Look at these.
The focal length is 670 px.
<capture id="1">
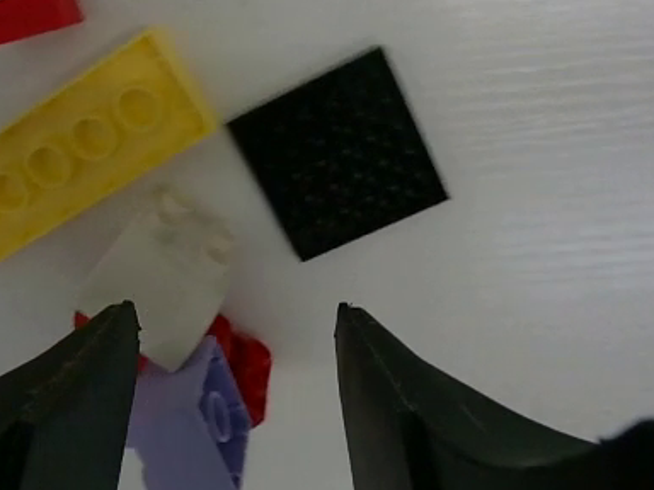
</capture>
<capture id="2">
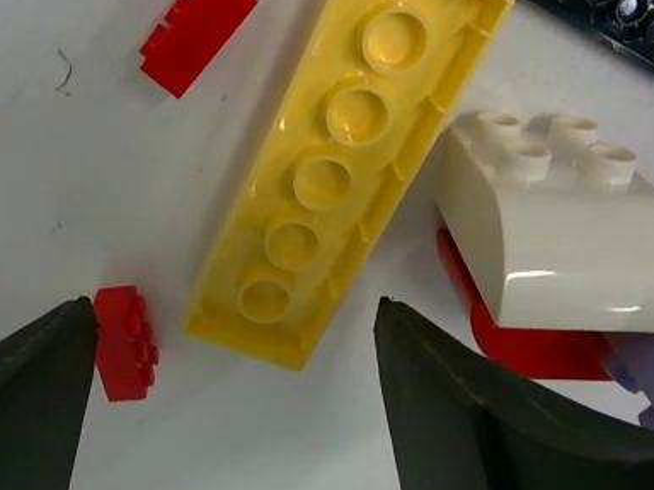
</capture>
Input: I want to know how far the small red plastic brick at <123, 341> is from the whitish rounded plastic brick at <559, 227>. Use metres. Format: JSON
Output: {"value_m": 0.098}
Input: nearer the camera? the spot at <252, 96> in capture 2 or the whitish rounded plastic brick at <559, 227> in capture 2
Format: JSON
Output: {"value": "whitish rounded plastic brick at <559, 227> in capture 2"}
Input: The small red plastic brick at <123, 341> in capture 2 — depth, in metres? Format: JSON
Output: {"value_m": 0.154}
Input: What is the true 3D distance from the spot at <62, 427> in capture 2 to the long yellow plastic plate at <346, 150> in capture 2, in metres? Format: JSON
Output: {"value_m": 0.079}
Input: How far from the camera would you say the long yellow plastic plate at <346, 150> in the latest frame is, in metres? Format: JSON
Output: {"value_m": 0.140}
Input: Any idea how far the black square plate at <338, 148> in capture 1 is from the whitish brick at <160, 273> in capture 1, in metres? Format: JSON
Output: {"value_m": 0.061}
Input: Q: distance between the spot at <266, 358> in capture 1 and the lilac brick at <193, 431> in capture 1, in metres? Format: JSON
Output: {"value_m": 0.056}
